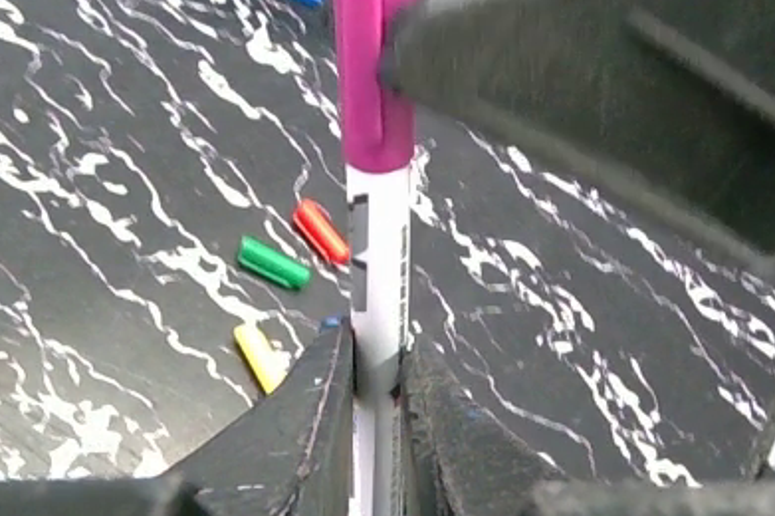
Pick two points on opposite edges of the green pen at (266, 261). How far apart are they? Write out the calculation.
Physical size: about 4.2 cm
Opposite edges: (239, 247), (307, 284)
Apparent size = sqrt((307 - 239)^2 + (284 - 247)^2) = 77 px
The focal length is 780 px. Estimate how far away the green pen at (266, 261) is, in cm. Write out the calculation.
Depth = focal length * physical size / apparent size = 780 * 4.2 / 77 = 42.5 cm
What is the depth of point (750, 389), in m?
0.53
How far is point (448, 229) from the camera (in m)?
0.51
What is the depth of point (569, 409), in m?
0.46
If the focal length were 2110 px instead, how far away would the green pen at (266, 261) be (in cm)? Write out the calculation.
Depth = focal length * physical size / apparent size = 2110 * 4.2 / 77 = 115.1 cm
